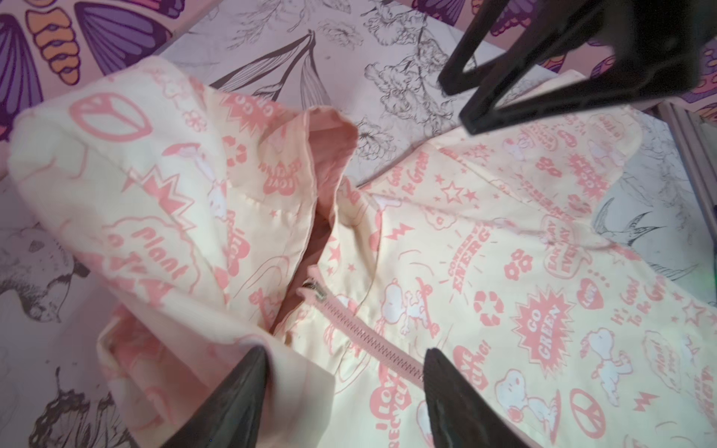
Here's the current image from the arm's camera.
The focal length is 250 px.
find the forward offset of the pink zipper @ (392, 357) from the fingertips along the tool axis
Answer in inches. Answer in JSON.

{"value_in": 2.5}

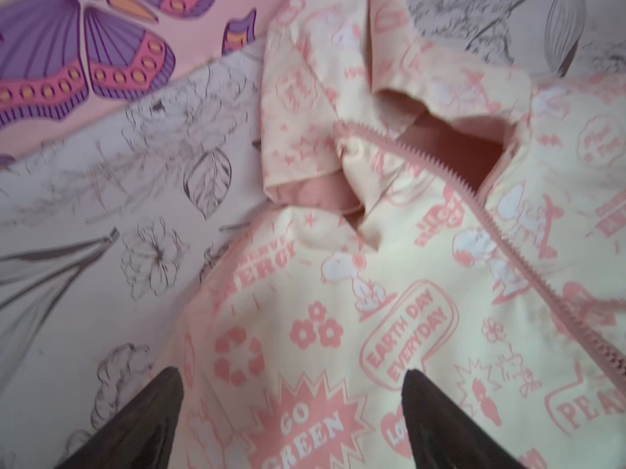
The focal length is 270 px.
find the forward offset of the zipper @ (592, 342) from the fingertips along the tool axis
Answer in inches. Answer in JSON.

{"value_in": 2.3}

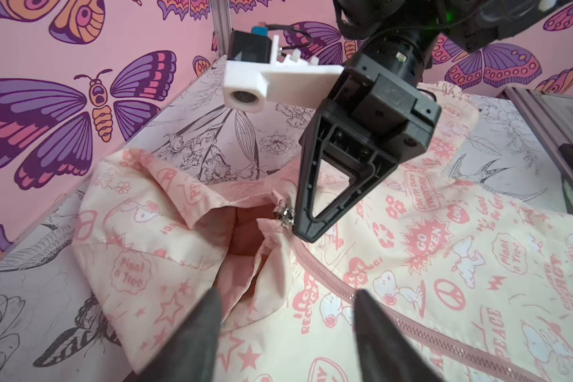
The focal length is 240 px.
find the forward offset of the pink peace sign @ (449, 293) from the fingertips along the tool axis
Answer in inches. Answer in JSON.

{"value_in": 4.3}

